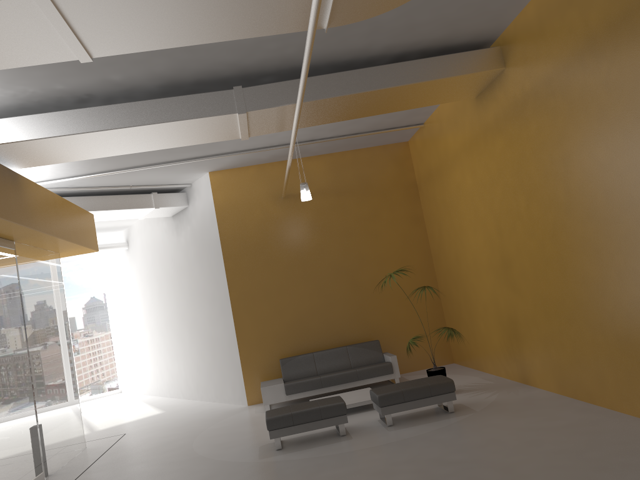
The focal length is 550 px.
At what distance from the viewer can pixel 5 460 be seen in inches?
257

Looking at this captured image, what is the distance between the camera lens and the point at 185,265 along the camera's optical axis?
39.4 ft

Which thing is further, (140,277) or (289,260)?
(140,277)

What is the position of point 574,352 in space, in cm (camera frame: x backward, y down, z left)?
(-642, 130, -295)

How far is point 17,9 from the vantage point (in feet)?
12.8

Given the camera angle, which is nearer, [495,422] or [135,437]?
[495,422]

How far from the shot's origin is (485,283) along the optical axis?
28.3 ft

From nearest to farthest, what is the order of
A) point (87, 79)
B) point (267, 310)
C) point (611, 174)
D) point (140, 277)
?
1. point (611, 174)
2. point (87, 79)
3. point (267, 310)
4. point (140, 277)

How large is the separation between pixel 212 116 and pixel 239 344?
5.25m

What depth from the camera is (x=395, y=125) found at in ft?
32.7

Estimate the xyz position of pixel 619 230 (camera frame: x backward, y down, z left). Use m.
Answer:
(-5.27, -0.09, -2.85)

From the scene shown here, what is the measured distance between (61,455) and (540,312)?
277 inches

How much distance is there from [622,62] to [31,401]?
7967 mm

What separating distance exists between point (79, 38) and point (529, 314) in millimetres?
6131

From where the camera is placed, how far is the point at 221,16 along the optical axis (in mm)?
4486

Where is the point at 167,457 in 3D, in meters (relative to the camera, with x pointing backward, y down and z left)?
(-7.44, 2.92, 2.04)

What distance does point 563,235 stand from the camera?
20.5 ft

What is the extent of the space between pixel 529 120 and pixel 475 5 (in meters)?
1.48

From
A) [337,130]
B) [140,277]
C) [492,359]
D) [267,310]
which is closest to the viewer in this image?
[492,359]

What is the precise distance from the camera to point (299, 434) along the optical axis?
7402 millimetres

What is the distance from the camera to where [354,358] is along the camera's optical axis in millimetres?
10143

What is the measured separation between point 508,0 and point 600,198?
7.71 ft

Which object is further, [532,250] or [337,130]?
[337,130]
